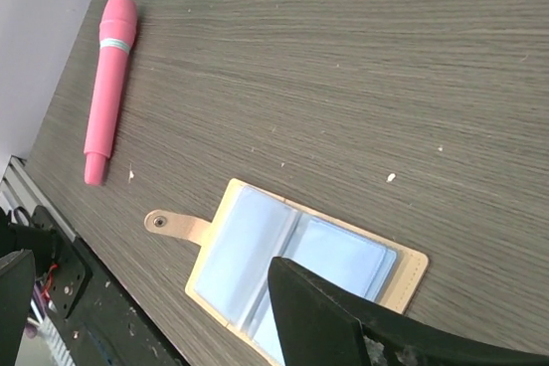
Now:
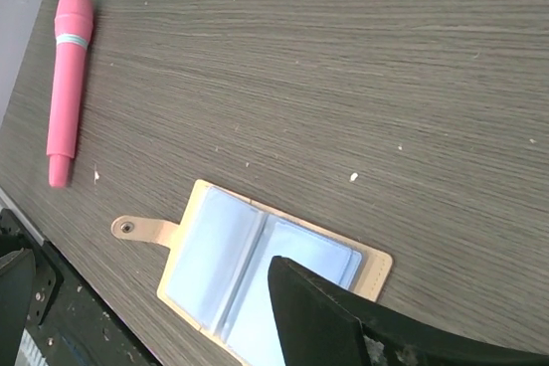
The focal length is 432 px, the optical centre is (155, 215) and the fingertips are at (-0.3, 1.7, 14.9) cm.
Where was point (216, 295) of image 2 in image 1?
[244, 292]
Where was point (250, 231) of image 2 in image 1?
[282, 229]
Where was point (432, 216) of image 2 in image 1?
[471, 217]
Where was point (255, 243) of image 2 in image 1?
[287, 240]
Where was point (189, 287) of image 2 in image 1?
[218, 284]
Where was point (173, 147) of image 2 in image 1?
[209, 148]
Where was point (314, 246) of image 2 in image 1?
[348, 244]
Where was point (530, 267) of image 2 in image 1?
out of view
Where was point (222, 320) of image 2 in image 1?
[249, 317]
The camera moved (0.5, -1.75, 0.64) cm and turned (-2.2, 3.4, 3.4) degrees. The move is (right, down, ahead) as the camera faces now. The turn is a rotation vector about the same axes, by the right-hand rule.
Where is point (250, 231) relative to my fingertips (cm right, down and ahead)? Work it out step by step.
In image 1: (282, 229)
Lens distortion: small
Without the rotation = (282, 229) rotated by (2.2, -3.4, -3.4) degrees = (255, 206)
Parallax in y = 206 − 231 = -25 px
Pixels from centre = 206 − 215 = -9 px
Depth = (focal length × move down − pixels from centre × move ahead) / parallax = (432 × (-1.75) − (-9) × 0.64) / (-25) = (-756 − (-5.76)) / (-25) = -750.24 / (-25) = 30.0 cm
Right of the camera = (x − centre x) × depth / focal length = (250 − 155) × 30.0 / 432 = 6.6 cm
Down from the camera = (y − centre y) × depth / focal length = (231 − 215) × 30.0 / 432 = 1.1 cm
From the fingertips = (right, down, depth) − fingertips = (6.6, 1.1, 30.0) − (-0.3, 1.7, 14.9) = (6.9, -0.6, 15.1) cm
Between the fingers? no
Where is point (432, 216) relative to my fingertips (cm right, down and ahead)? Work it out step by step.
In image 1: (471, 217)
Lens distortion: small
Without the rotation = (471, 217) rotated by (2.2, -3.4, -3.4) degrees = (433, 183)
Parallax in y = 183 − 216 = -33 px
Pixels from centre = 183 − 215 = -32 px
Depth = (focal length × move down − pixels from centre × move ahead) / parallax = (432 × (-1.75) − (-32) × 0.64) / (-33) = (-756 − (-20.48)) / (-33) = -735.52 / (-33) = 22.3 cm
Right of the camera = (x − centre x) × depth / focal length = (432 − 155) × 22.3 / 432 = 14.3 cm
Down from the camera = (y − centre y) × depth / focal length = (216 − 215) × 22.3 / 432 = 0.1 cm
From the fingertips = (right, down, depth) − fingertips = (14.3, 0.1, 22.3) − (-0.3, 1.7, 14.9) = (14.6, -1.6, 7.4) cm
Between the fingers? no
